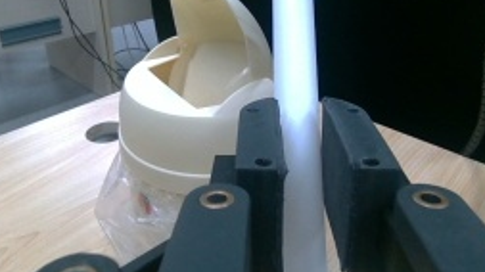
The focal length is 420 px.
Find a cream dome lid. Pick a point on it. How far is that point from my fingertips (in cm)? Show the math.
Where the fingertips would meet: pixel (292, 138), depth ≈ 11.4 cm
Cream dome lid: pixel (204, 73), depth ≈ 28.6 cm
Ahead = object depth - fingertip depth = 28.6 - 11.4 = 17.2 cm
Right of the fingertips ≈ -4.6 cm
Down from the fingertips ≈ -3.3 cm
Distance = √(ahead² + right² + down²) = √(17.2² + (-4.6)² + (-3.3)²) = 18.1 cm
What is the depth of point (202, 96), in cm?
27.9
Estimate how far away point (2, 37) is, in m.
1.377
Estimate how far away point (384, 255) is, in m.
0.078
